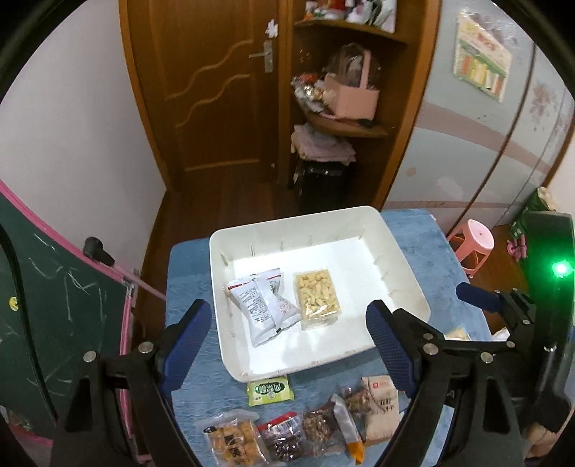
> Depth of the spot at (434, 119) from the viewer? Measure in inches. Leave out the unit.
24.4
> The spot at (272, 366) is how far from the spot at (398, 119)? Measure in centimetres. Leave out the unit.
87.4
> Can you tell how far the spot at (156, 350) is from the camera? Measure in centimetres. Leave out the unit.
6.6
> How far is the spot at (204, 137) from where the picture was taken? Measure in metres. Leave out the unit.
1.232
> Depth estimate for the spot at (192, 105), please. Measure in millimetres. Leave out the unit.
1036
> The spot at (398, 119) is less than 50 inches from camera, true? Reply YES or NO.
YES
